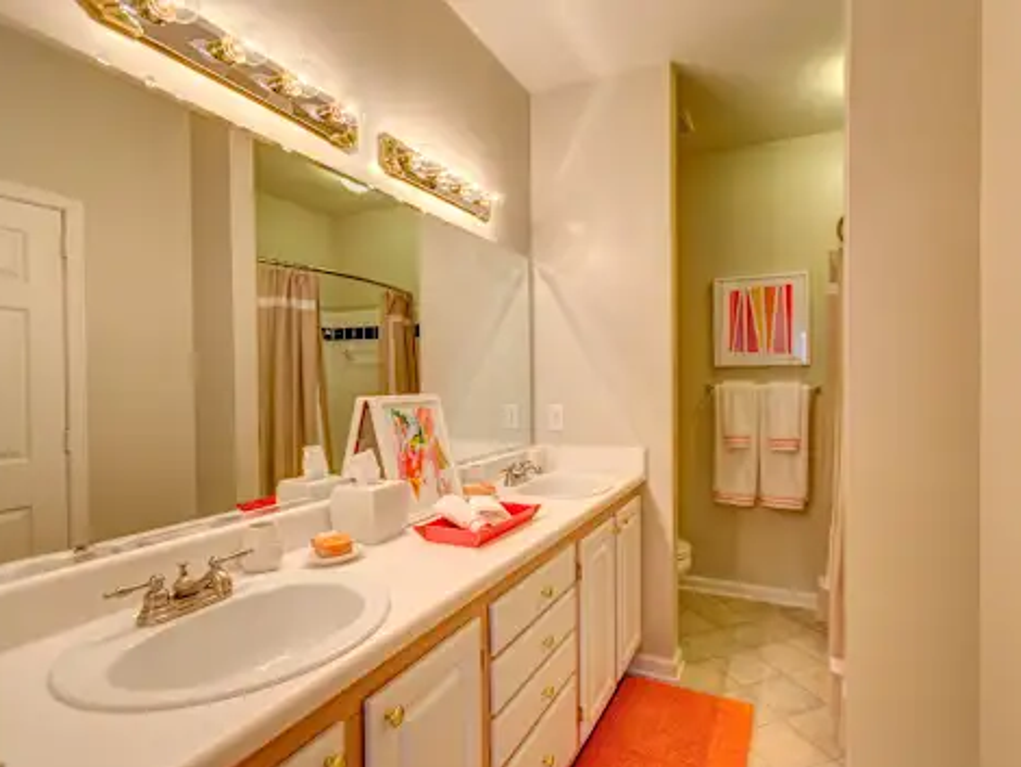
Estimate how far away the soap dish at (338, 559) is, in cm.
115.0
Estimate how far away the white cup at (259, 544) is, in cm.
109.8
